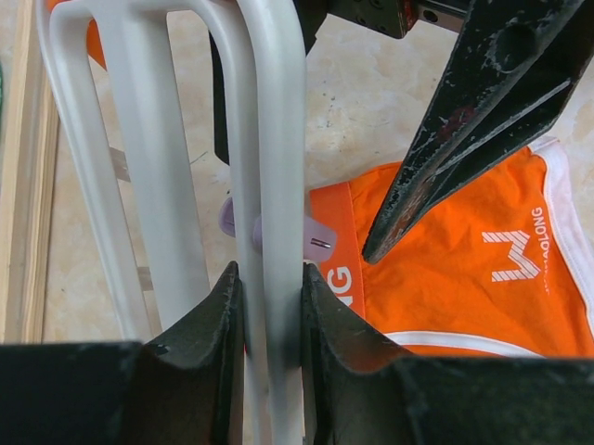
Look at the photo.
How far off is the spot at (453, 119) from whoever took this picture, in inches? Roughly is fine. 4 inches
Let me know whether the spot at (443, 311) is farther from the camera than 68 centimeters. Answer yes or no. no
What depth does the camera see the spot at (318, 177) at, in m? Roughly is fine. 0.31 meters
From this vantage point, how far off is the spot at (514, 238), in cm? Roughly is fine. 28 centimeters
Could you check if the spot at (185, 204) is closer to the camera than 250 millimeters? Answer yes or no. yes
